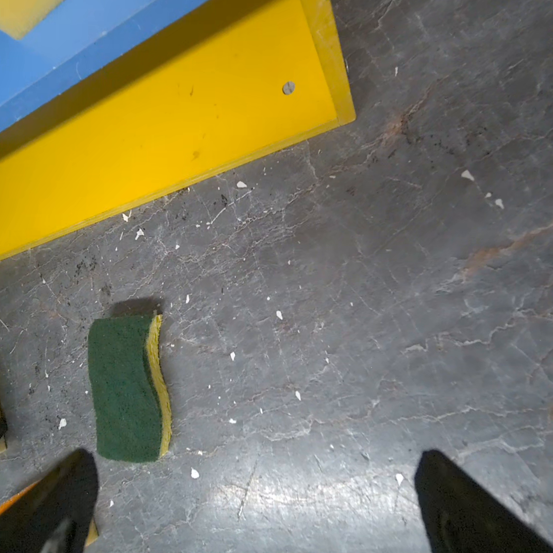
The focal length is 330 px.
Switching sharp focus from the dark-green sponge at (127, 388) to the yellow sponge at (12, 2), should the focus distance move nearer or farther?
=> nearer
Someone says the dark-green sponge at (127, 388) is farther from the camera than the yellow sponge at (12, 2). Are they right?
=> yes
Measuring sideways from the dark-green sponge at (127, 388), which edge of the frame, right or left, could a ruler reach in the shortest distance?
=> left
